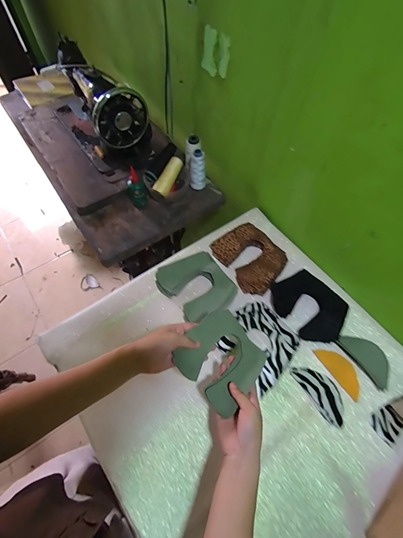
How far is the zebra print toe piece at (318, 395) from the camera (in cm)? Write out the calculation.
Edges: (295, 367), (340, 427)
Real size ≈ 14.5 cm
Size in pixels = √((340 - 295)² + (427 - 367)²) = 75 px
Focal length ≈ 270 px
Distance = focal length × real size / size in pixels = 270 × 14.5 / 75 = 52.2 cm
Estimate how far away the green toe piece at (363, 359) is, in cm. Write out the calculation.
Edges: (338, 336), (386, 388)
Real size ≈ 14.2 cm
Size in pixels = √((386 - 338)² + (388 - 336)²) = 71 px
Distance = focal length × real size / size in pixels = 270 × 14.2 / 71 = 54.0 cm
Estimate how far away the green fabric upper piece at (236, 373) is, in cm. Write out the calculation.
Edges: (192, 328), (249, 391)
Real size ≈ 14.5 cm
Size in pixels = √((249 - 192)² + (391 - 328)²) = 85 px
Distance = focal length × real size / size in pixels = 270 × 14.5 / 85 = 46.1 cm
